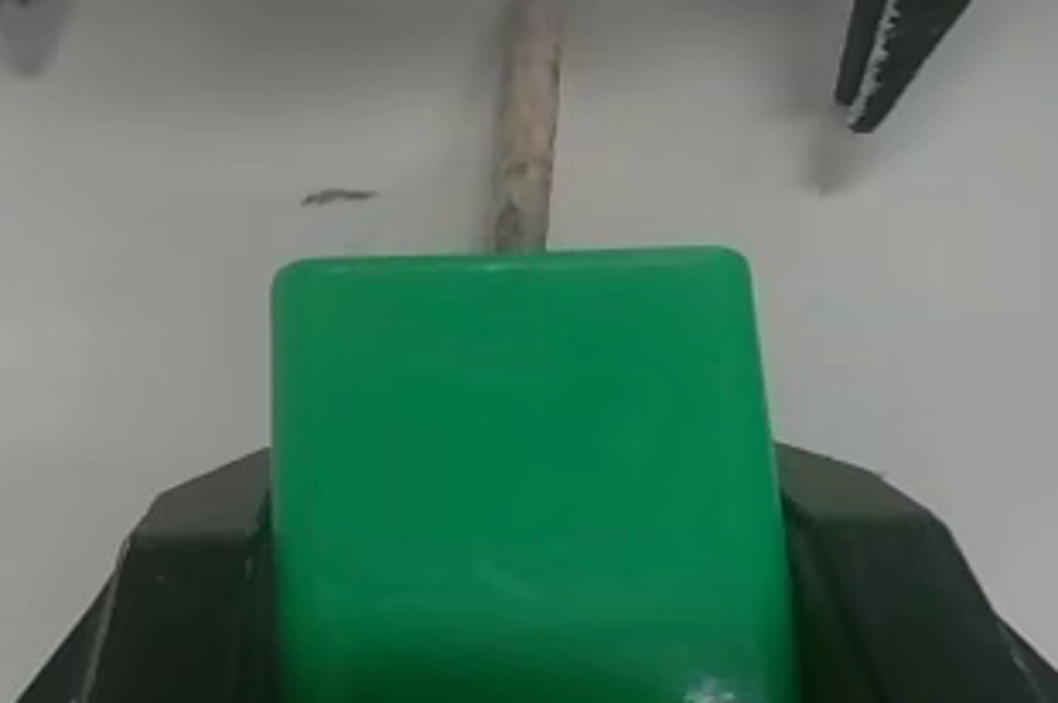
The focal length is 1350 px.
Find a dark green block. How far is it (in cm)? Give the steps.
Position in the image: (523, 489)
Opposite edges: (274, 516), (776, 493)
Size in the image = sqrt((776 - 274)^2 + (516 - 493)^2) = 503 px
Actual size ≈ 2.8 cm
Distance = focal length * actual size / size in the image = 1350 * 2.8 / 503 = 7.5 cm
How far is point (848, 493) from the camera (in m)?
0.080
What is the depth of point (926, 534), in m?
0.075
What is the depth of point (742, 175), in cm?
11.2
